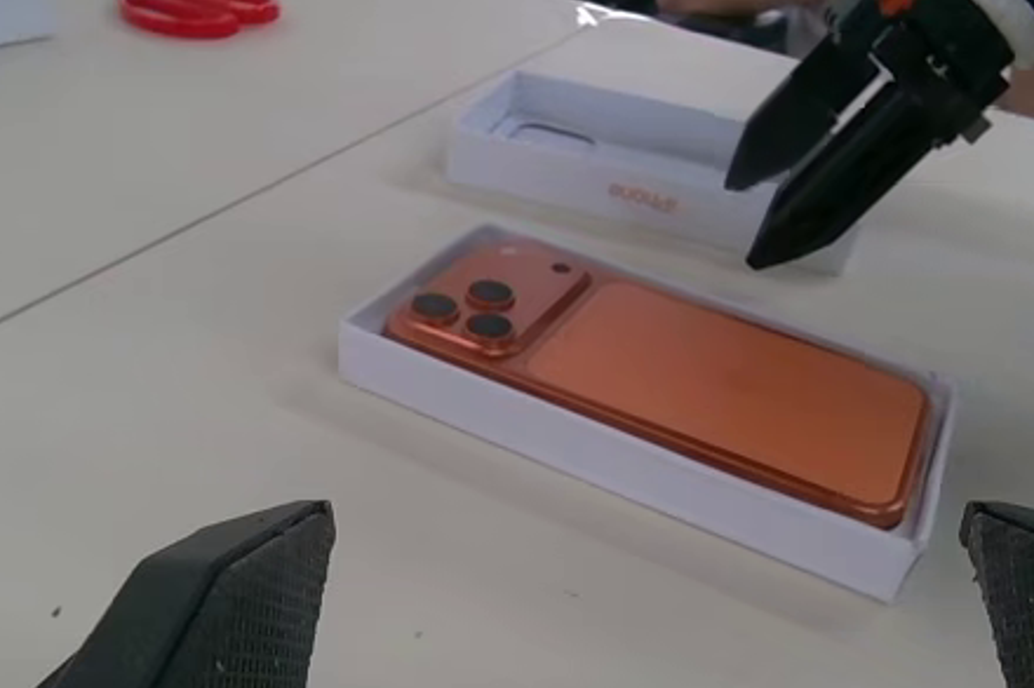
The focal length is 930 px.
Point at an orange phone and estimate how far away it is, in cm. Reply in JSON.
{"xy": [795, 416], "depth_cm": 26.1}
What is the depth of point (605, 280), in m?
0.31
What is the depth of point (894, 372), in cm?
28.7
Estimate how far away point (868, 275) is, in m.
0.38
